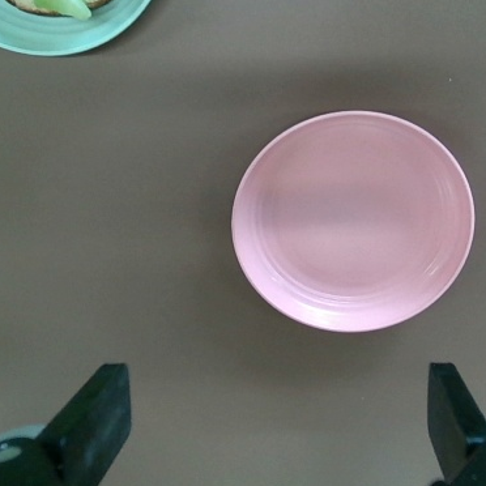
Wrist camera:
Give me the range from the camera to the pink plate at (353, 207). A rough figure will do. 43 cm
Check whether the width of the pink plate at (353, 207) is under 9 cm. Nope
